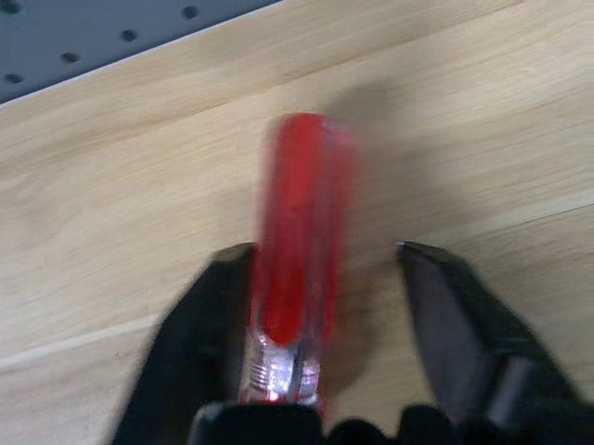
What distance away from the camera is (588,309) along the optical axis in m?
0.095

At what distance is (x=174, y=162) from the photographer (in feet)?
0.432

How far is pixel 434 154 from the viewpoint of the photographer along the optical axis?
111mm

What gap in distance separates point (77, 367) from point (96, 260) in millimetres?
38

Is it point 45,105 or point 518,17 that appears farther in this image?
point 45,105

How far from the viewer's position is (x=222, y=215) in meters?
0.125

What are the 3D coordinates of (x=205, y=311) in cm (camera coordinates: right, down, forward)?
(-1.9, 1.8, 7.4)

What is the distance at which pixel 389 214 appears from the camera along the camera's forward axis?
11.1 centimetres

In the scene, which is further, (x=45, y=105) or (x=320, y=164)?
(x=45, y=105)

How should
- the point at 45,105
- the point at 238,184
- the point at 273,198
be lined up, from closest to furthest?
1. the point at 273,198
2. the point at 238,184
3. the point at 45,105

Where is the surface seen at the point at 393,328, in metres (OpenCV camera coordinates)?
(0.027, 0.029, 0.103)

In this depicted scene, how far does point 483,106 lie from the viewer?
0.365 feet

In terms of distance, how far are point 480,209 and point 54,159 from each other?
0.516ft

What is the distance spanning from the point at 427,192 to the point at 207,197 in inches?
2.85

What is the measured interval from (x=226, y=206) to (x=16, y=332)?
0.091 meters

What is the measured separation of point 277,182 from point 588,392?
0.098 m

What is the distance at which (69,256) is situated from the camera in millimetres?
135

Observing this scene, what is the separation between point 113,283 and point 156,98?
7.0 cm

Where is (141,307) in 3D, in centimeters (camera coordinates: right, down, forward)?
(-5.4, 2.9, 12.6)

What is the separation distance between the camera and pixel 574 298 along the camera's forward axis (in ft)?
0.317

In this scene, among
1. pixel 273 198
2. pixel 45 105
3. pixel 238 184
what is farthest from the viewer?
pixel 45 105

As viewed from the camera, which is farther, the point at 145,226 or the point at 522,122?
the point at 145,226

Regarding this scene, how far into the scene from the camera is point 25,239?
13.9cm
